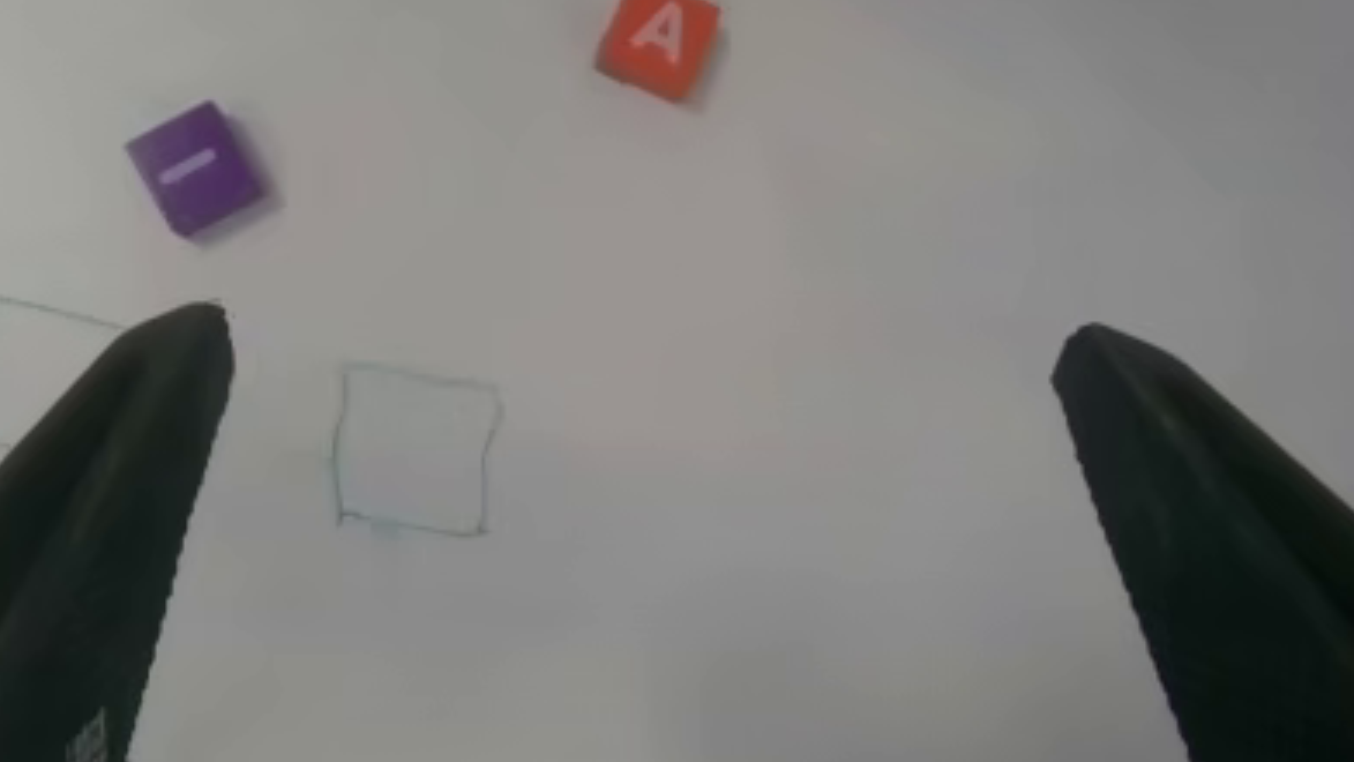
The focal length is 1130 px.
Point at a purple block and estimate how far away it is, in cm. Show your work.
Position in the image: (192, 161)
Edges: (171, 124), (220, 215)
Apparent size = sqrt((220 - 171)^2 + (215 - 124)^2) = 103 px
Real size ≈ 3.1 cm
Depth = focal length * real size / apparent size = 1130 * 3.1 / 103 = 34.0 cm
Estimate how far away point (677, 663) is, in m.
0.360
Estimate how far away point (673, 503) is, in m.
0.361
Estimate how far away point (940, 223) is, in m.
0.372
